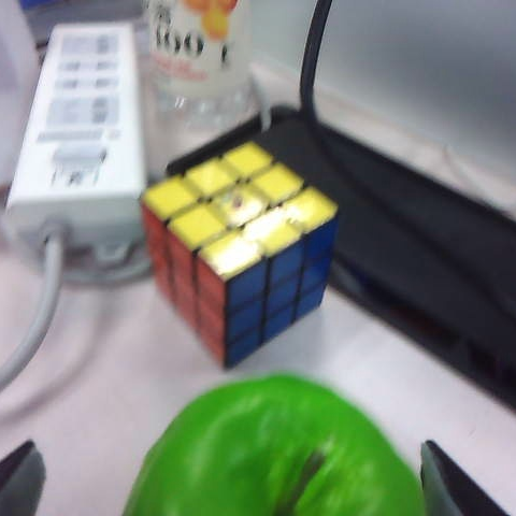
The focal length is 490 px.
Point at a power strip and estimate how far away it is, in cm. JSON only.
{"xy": [80, 177], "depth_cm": 21.5}
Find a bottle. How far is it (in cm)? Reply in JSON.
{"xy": [199, 37], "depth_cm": 27.9}
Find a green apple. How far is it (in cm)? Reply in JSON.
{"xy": [273, 445], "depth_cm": 11.8}
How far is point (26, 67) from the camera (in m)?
0.282
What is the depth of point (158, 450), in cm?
12.2
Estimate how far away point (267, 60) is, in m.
0.392
